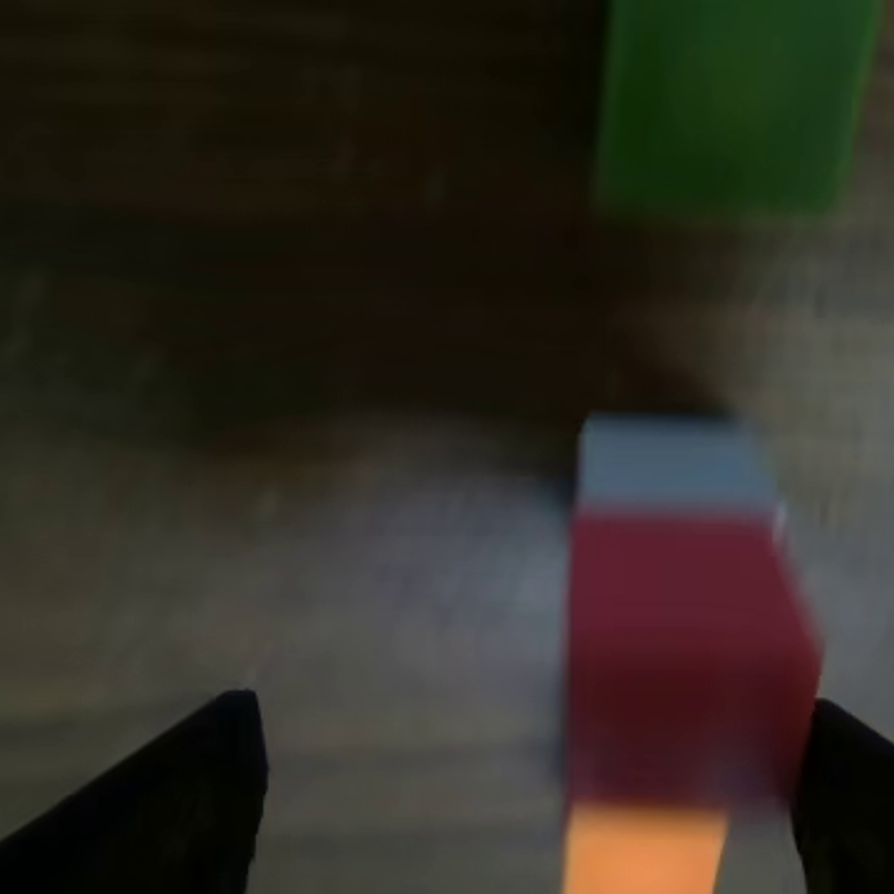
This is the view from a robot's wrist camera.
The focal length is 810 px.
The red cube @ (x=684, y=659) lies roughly 2.9 centimetres from the fingertips.
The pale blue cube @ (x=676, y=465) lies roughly 4.3 centimetres from the fingertips.
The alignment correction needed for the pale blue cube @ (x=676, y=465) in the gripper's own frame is 2.0 centimetres right and 2.2 centimetres up.
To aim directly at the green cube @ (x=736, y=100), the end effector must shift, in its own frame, up.
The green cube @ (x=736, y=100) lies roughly 7.6 centimetres from the fingertips.
